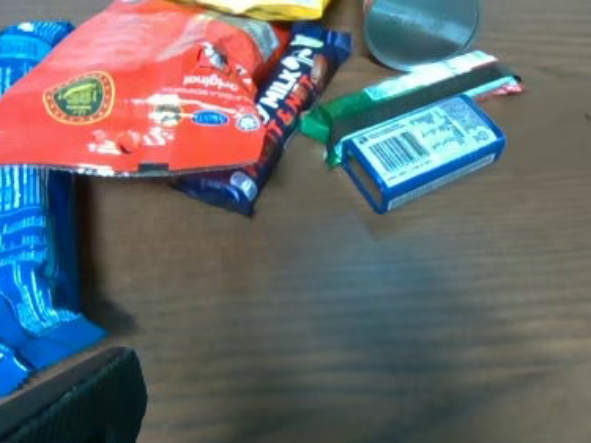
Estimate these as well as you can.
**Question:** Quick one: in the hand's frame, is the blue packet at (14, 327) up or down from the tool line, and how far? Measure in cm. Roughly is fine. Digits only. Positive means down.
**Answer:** 5

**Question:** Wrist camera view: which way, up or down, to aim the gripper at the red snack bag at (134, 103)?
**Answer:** up

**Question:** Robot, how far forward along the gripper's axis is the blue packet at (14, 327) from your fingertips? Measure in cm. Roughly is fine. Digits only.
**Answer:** 7

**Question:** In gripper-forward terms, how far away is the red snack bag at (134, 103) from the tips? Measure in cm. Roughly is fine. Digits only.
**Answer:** 14

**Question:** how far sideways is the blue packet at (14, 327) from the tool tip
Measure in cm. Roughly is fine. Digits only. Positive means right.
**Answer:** -12

